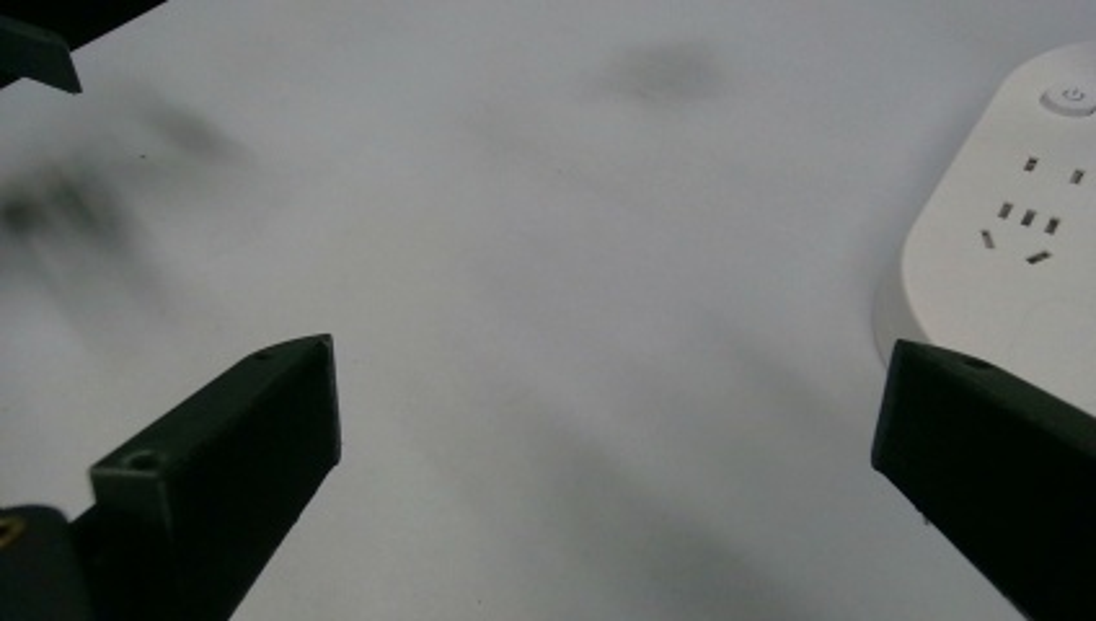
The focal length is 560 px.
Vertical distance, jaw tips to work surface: 0.088m
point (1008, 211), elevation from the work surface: 0.027m
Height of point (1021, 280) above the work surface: 0.030m
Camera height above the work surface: 0.185m
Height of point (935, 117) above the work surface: 0.000m
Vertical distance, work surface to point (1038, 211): 0.029m
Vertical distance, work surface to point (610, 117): 0.000m
